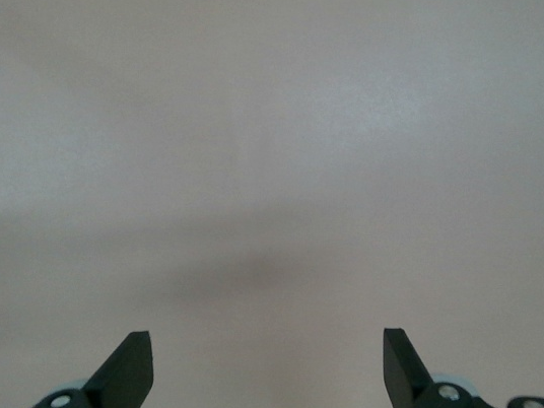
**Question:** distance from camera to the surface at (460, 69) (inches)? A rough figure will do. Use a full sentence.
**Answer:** The camera is separated from the surface at (460, 69) by 22 inches.

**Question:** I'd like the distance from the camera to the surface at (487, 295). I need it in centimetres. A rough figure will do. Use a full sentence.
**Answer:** Looking through the camera, the surface at (487, 295) is about 60 centimetres away.

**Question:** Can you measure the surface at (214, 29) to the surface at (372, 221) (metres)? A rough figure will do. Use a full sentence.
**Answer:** The distance of the surface at (214, 29) from the surface at (372, 221) is about 0.38 metres.

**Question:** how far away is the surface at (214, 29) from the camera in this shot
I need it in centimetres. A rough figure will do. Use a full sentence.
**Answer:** In this image, the depth of the surface at (214, 29) is roughly 60 centimetres.

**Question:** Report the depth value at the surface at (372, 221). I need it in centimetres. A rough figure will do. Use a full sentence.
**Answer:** In camera coordinates, the surface at (372, 221) has a depth of 61 centimetres.

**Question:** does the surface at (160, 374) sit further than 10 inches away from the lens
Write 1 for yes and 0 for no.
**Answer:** 1

